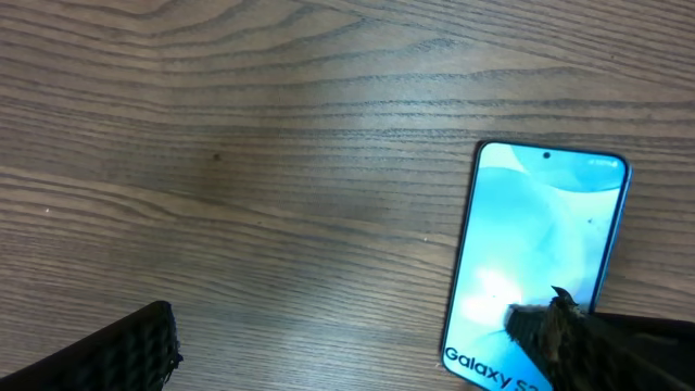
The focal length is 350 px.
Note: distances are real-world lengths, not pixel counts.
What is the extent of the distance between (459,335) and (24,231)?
0.282m

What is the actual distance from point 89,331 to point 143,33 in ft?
0.622

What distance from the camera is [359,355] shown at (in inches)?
9.59

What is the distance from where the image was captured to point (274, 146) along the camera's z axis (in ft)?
0.696

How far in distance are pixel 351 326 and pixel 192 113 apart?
0.168m

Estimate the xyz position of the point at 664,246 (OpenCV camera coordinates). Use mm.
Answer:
(220, 35, 244)

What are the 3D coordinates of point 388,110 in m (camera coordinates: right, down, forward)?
(0.024, -0.052, 0.213)

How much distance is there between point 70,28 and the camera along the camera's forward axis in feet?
0.630

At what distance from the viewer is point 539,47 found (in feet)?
0.695

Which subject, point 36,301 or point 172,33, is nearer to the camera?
point 172,33

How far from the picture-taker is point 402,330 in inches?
9.53

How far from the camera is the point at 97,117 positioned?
202 millimetres

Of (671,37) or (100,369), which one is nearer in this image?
(100,369)

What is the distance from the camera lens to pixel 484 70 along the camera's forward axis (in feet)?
0.696

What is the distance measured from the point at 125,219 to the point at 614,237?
315 mm

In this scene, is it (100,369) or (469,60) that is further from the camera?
(469,60)

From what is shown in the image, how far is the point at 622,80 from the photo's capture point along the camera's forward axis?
21.9 centimetres

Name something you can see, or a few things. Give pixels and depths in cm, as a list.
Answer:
- lit screen [533, 250]: 22.8 cm
